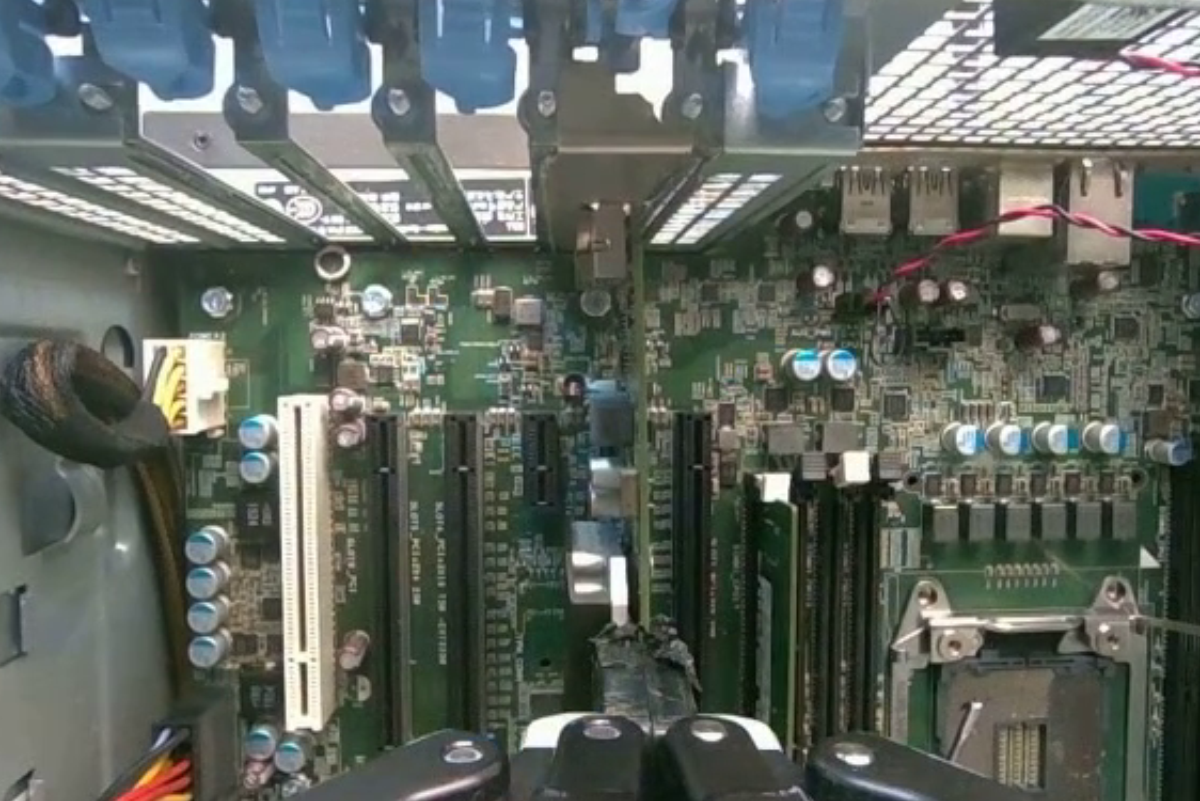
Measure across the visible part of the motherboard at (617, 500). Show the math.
True size ≈ 27.4 cm
Endpoints: (187, 487), (1171, 519)
Apparent size = sqrt((1171 - 187)^2 + (519 - 487)^2) = 985 px
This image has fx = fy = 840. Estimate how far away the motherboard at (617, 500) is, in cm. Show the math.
Depth = focal length * true size / apparent size = 840 * 27.4 / 985 = 23.4 cm
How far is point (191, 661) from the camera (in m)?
0.22
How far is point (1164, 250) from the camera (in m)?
0.23
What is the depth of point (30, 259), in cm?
17.0
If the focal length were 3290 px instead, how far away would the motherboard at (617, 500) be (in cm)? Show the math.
Depth = focal length * true size / apparent size = 3290 * 27.4 / 985 = 91.5 cm
